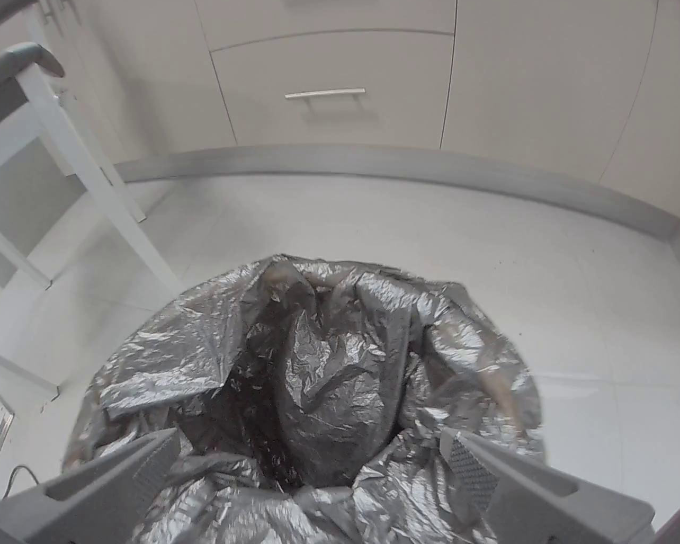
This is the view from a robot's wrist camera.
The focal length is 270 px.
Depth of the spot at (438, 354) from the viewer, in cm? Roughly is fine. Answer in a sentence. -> The camera is separated from the spot at (438, 354) by 13 centimeters.
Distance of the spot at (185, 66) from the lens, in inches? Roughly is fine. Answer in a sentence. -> Seen from the camera, the spot at (185, 66) lies at a depth of 18 inches.
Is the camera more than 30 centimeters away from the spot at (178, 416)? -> no
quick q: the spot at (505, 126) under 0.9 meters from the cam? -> yes
